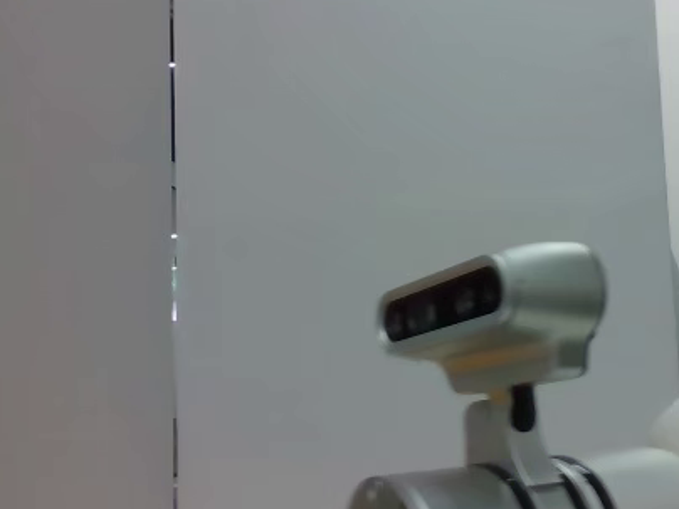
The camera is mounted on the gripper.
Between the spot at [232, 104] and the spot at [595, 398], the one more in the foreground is the spot at [595, 398].
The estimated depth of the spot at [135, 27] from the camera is 33.2 inches.
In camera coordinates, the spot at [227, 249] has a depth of 33.6 inches.
